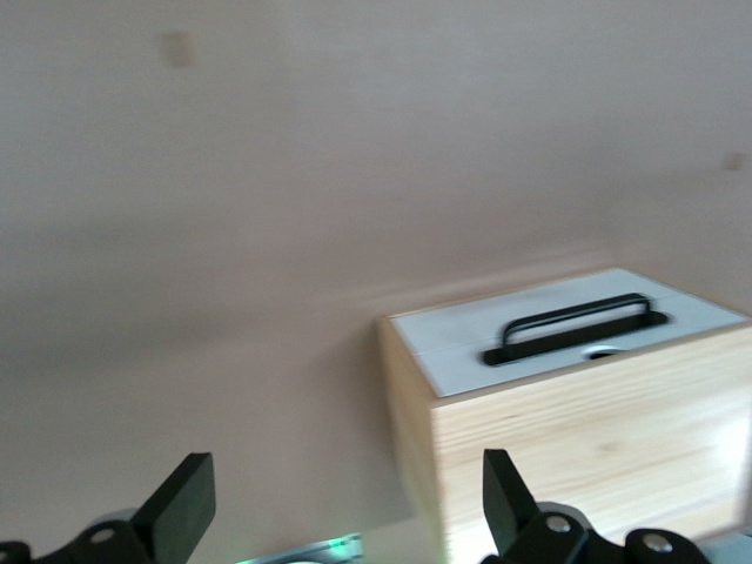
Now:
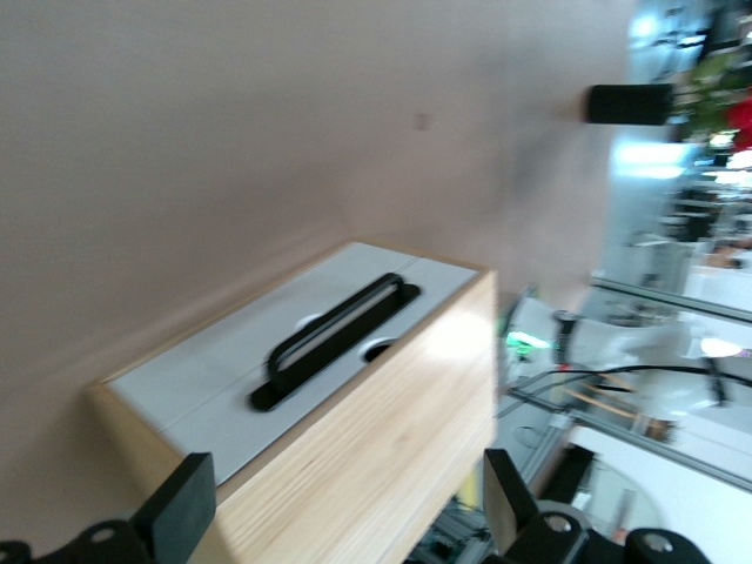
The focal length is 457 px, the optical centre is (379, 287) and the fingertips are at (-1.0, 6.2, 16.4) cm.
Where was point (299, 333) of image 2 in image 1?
[533, 316]
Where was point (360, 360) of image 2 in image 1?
[582, 356]
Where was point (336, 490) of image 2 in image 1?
[528, 456]
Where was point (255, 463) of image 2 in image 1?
[469, 393]
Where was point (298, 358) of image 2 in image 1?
[529, 339]
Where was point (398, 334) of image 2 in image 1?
[628, 347]
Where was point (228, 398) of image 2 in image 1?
[467, 350]
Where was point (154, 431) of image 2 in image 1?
[410, 354]
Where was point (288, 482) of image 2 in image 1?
[490, 422]
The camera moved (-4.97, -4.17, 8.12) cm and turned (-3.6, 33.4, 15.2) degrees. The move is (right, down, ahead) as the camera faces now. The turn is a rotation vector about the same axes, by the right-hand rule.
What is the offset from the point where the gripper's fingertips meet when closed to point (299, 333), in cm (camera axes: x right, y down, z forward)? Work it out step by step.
In image 1: (533, 316)
Lens distortion: small
Corrected for the turn = (533, 316) rotated by (3.6, -33.4, -15.2) degrees = (260, 282)
Disparity in y = 282 - 333 = -51 px
Pixels from centre = 282 - 287 = -5 px
Depth = (focal length × move down - pixels from centre × move ahead) / disparity = (457 × (-4.17) - (-5) × 8.12) / (-51) = (-1905.69 - (-40.6)) / (-51) = -1865.09 / (-51) = 36.6 cm
Right of the camera = (x - centre x) × depth / focal length = (299 - 379) × 36.6 / 457 = -6.4 cm
Down from the camera = (y - centre y) × depth / focal length = (333 - 287) × 36.6 / 457 = 3.7 cm
Offset = (right, down, depth) - fingertips = (-6.4, 3.7, 36.6) - (-1.0, 6.2, 16.4) = (-5.4, -2.5, 20.2) cm
Between the fingers? no
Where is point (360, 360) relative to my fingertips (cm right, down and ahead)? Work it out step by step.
In image 1: (582, 356)
Lens distortion: small
Corrected for the turn = (582, 356) rotated by (3.6, -33.4, -15.2) degrees = (312, 305)
Disparity in y = 305 - 360 = -55 px
Pixels from centre = 305 - 287 = 18 px
Depth = (focal length × move down - pixels from centre × move ahead) / disparity = (457 × (-4.17) - 18 × 8.12) / (-55) = (-1905.69 - 146.16) / (-55) = -2051.85 / (-55) = 37.3 cm
Right of the camera = (x - centre x) × depth / focal length = (360 - 379) × 37.3 / 457 = -1.6 cm
Down from the camera = (y - centre y) × depth / focal length = (360 - 287) × 37.3 / 457 = 6.0 cm
Offset = (right, down, depth) - fingertips = (-1.6, 6.0, 37.3) - (-1.0, 6.2, 16.4) = (-0.6, -0.2, 20.9) cm
Between the fingers? no
